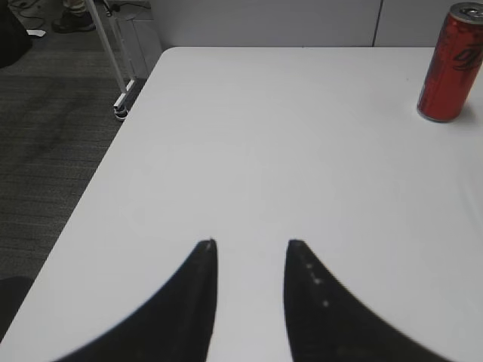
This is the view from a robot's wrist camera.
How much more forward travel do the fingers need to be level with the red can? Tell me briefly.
366 millimetres forward.
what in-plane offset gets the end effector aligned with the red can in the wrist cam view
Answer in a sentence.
Adjust 251 millimetres to the right and 40 millimetres up.
